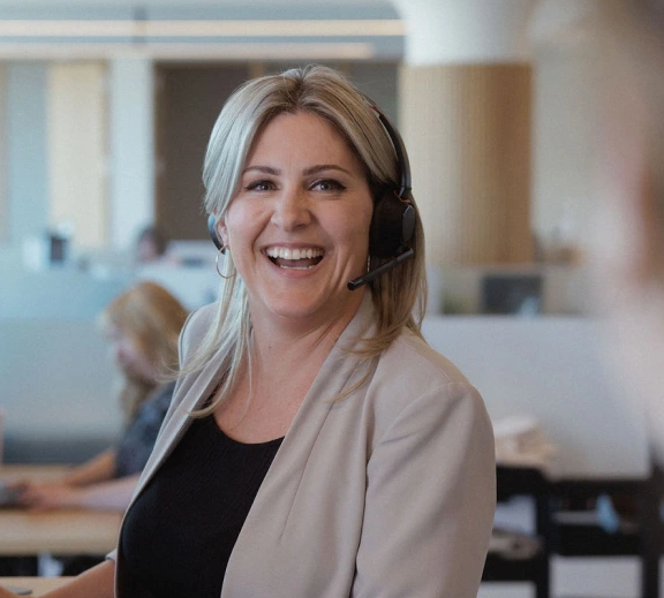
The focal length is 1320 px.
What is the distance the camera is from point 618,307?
0.46 metres

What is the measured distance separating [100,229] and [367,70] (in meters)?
3.36

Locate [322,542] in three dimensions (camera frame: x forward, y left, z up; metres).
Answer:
(1.41, 0.01, -0.26)

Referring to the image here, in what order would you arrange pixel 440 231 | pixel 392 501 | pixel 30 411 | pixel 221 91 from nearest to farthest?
pixel 392 501
pixel 30 411
pixel 440 231
pixel 221 91

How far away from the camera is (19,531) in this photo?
3.05 m

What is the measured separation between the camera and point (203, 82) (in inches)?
575

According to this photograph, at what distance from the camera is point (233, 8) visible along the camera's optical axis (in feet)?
35.4

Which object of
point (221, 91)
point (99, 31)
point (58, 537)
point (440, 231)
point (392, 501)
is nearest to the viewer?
point (392, 501)

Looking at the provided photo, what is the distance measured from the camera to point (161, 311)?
141 inches

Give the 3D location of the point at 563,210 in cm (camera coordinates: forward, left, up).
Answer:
(1256, -215, 82)

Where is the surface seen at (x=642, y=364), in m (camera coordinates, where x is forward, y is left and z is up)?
(0.46, -0.11, -0.02)

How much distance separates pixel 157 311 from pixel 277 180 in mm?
1951

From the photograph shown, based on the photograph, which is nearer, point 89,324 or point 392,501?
point 392,501

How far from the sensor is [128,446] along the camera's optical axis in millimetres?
3413

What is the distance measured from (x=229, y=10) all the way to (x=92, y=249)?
2.28 m

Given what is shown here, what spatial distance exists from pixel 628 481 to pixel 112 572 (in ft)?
10.2

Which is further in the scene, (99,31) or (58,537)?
(99,31)

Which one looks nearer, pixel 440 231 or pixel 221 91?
pixel 440 231

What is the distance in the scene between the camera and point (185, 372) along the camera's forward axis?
174cm

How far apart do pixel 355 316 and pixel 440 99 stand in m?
8.32

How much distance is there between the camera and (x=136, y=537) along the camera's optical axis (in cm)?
162

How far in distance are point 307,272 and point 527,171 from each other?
27.0ft

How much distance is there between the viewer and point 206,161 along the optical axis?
178 centimetres
